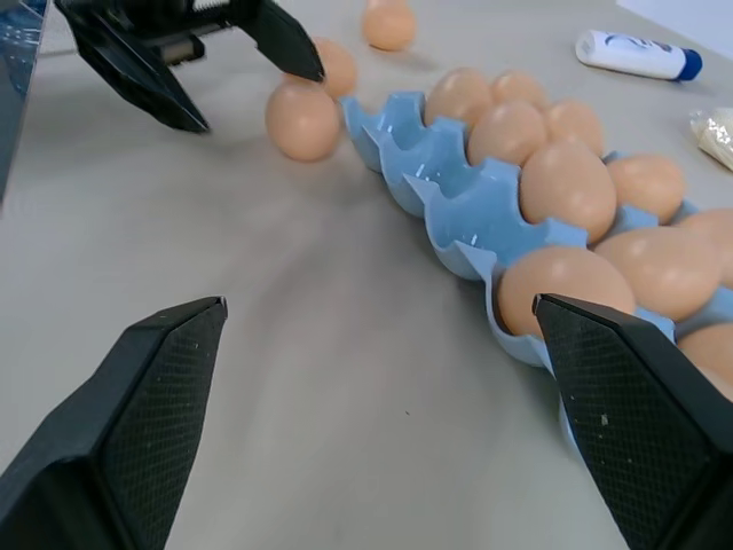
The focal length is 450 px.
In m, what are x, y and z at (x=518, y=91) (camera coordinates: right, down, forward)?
(0.099, -0.113, 0.283)

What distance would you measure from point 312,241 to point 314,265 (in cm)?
1.6

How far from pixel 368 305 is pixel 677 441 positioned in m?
0.14

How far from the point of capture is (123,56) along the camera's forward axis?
20.1 centimetres

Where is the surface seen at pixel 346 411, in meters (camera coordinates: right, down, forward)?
(-0.005, 0.049, 0.157)

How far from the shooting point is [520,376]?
180 millimetres

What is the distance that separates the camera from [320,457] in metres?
0.14

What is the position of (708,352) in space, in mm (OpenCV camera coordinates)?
(126, 29, 162)

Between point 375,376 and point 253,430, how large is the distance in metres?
0.05

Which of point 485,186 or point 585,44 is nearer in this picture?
point 485,186

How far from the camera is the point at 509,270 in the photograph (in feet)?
0.58

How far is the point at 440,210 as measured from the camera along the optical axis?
0.685 feet

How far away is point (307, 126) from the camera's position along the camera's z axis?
24.4 centimetres

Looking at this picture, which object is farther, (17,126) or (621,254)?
(17,126)

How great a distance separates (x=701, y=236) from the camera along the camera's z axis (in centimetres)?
18.6

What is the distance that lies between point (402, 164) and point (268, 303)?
0.11 metres

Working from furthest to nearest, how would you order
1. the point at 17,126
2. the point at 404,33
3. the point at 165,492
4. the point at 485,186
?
the point at 404,33 > the point at 17,126 > the point at 485,186 > the point at 165,492

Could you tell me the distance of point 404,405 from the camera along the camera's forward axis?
6.40 inches

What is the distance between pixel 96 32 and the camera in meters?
0.20

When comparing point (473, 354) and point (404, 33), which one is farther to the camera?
point (404, 33)

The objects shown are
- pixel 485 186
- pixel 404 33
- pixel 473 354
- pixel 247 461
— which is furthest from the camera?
pixel 404 33

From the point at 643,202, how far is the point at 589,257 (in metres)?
0.08

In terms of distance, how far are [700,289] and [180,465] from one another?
0.20 m
